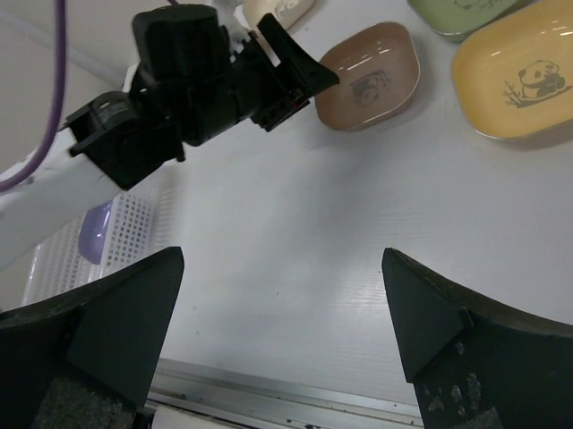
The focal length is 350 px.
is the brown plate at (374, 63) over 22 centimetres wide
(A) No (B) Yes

(A)

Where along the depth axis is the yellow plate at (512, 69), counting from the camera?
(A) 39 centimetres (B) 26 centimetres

(A)

